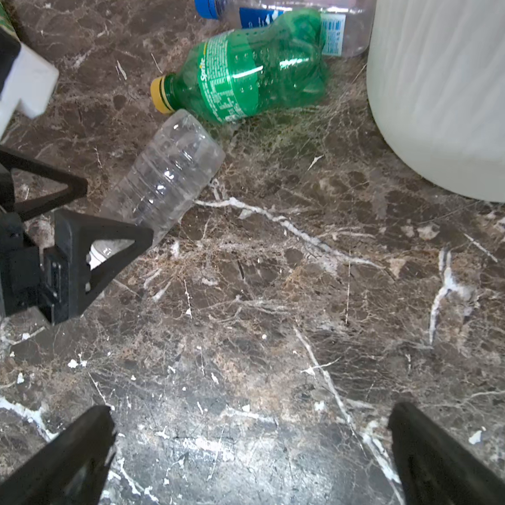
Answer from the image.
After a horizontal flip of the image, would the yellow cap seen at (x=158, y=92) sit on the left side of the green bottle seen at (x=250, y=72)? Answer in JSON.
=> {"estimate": "no"}
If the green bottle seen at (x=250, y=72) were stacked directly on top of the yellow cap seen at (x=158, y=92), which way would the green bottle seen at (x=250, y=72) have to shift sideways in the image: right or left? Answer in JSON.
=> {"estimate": "left"}
